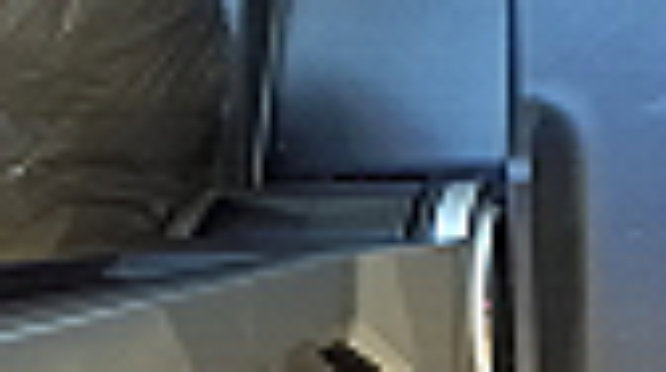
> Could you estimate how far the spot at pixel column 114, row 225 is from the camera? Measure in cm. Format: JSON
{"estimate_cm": 36.7}
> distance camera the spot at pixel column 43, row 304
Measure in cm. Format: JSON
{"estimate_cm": 15.4}
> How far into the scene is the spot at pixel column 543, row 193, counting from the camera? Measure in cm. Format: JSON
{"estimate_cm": 39.8}
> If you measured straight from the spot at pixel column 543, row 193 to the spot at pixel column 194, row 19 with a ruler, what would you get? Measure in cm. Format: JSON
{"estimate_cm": 21.2}
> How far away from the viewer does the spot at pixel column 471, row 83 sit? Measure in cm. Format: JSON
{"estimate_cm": 46.6}
